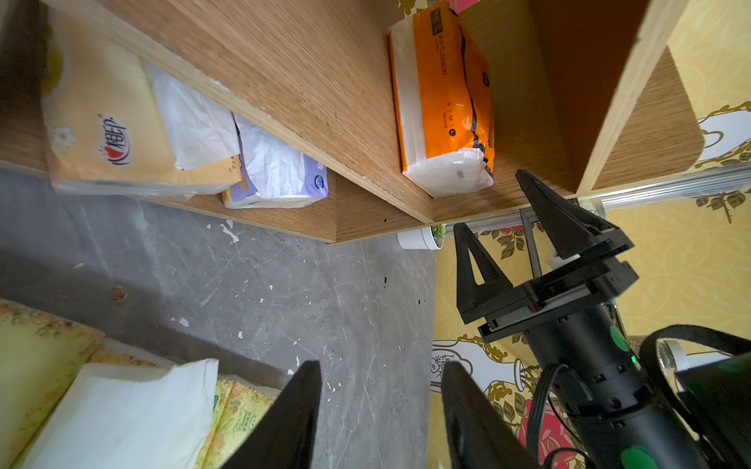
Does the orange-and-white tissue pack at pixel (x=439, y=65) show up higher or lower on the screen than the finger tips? higher
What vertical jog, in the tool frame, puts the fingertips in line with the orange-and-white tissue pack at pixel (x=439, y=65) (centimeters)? 10.4 centimeters up
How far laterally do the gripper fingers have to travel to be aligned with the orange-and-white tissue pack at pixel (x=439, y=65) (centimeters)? 5.7 centimeters to the right
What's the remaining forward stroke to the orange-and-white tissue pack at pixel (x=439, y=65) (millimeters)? roughly 215 millimeters
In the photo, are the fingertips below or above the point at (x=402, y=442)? above
